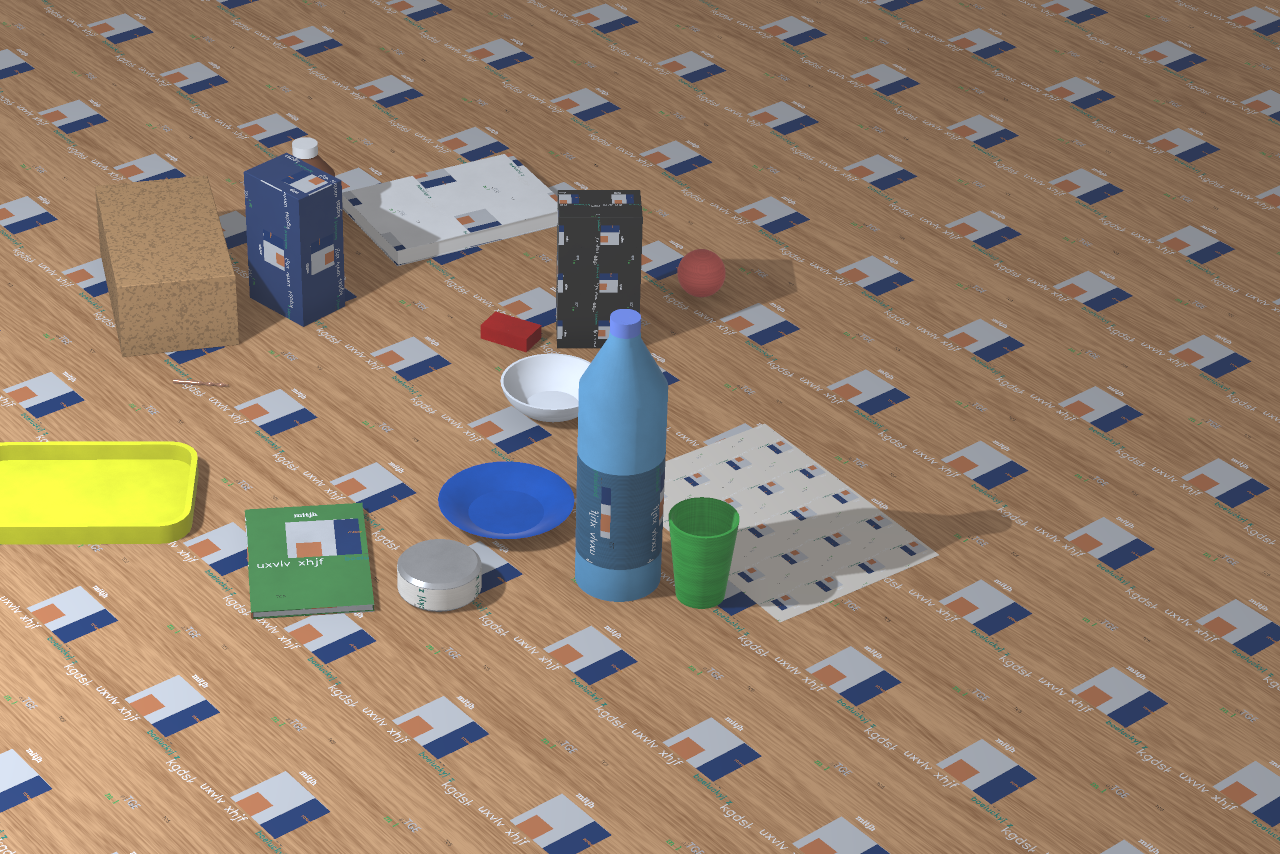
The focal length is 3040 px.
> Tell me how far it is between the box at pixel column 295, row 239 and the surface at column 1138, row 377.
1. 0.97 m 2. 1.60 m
1.
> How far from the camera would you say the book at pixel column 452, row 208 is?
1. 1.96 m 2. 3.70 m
2.
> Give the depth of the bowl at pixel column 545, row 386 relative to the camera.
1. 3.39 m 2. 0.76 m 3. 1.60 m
1.
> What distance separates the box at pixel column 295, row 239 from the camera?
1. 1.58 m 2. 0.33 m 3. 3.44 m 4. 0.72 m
3.
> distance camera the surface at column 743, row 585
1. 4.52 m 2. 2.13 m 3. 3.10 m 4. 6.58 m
3.
